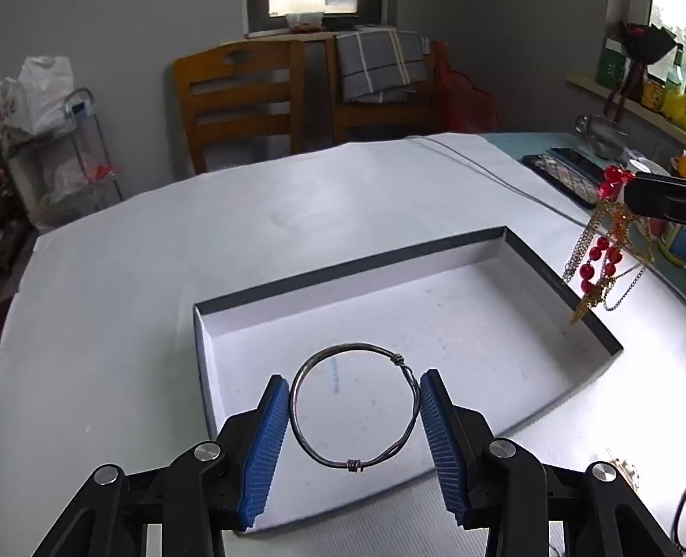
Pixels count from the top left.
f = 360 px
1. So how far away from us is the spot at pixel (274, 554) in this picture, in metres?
0.161 m
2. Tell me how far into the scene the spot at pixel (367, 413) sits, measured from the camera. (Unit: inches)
9.0 in
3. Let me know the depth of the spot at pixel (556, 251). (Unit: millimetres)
362 mm
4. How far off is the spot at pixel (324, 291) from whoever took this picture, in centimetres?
29.4 cm
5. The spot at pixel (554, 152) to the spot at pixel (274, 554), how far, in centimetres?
73.3 cm
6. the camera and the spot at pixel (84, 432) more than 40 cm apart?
no
